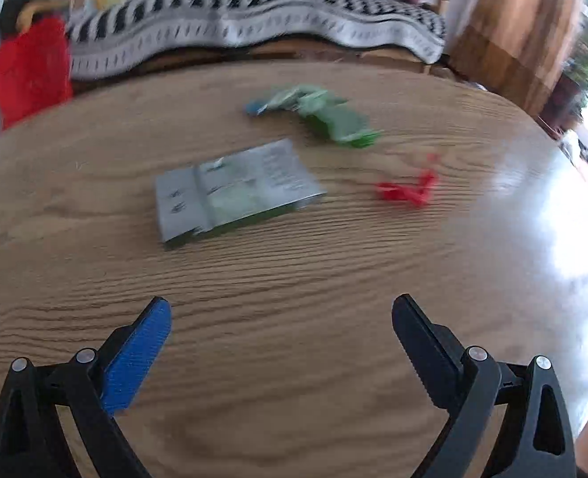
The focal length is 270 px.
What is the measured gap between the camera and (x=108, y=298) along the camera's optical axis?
0.135 m

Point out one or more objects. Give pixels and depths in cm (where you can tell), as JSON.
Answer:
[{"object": "red bag", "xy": [31, 71]}, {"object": "flat gray wrapper", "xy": [233, 188], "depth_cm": 17.0}, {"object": "striped sofa", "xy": [255, 17], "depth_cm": 62.0}, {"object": "wooden table", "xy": [278, 377], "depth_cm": 12.8}, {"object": "small red scrap", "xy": [408, 188], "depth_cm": 19.9}, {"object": "crumpled green wrapper", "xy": [317, 113], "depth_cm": 21.2}]

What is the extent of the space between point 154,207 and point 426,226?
19.9 cm

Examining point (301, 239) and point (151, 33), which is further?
point (151, 33)

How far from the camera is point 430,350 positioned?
0.079 m

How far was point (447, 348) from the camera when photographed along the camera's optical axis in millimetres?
73

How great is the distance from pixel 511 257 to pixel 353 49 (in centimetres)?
91.2

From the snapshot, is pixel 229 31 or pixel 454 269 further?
pixel 229 31

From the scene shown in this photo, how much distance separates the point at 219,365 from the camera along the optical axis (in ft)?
0.417

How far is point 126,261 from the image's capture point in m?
0.148

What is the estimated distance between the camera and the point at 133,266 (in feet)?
0.485

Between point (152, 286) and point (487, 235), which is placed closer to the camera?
point (152, 286)

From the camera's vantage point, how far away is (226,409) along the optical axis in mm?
115

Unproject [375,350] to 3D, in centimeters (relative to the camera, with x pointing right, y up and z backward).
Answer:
(4.6, -6.3, -14.0)

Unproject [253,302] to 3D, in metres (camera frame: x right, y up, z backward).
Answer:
(-0.022, -0.036, -0.147)

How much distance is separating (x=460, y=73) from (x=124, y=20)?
2.301m

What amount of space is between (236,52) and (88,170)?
2.414 feet

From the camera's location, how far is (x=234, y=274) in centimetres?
15.4
